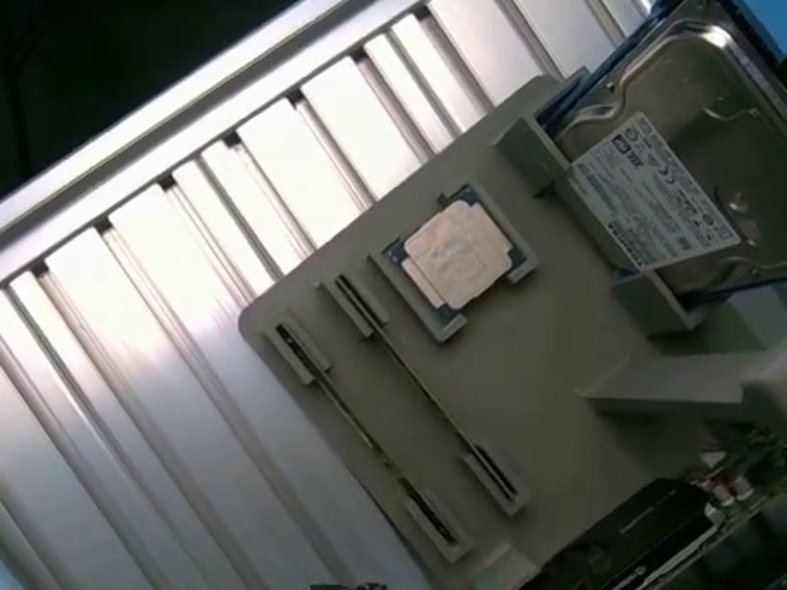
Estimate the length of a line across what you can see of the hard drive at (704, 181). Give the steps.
Real size ≈ 10.0 cm
Opposite edges: (616, 64), (779, 281)
Apparent size = √((779 - 616)² + (281 - 64)²) = 271 px
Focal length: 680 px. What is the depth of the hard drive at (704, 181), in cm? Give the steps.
Distance = focal length × real size / apparent size = 680 × 10.0 / 271 = 25.1 cm
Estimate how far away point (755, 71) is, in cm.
19.9
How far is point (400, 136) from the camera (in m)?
0.35
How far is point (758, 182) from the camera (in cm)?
22.3
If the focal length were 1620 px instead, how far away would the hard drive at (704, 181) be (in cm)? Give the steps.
Distance = focal length × real size / apparent size = 1620 × 10.0 / 271 = 59.8 cm
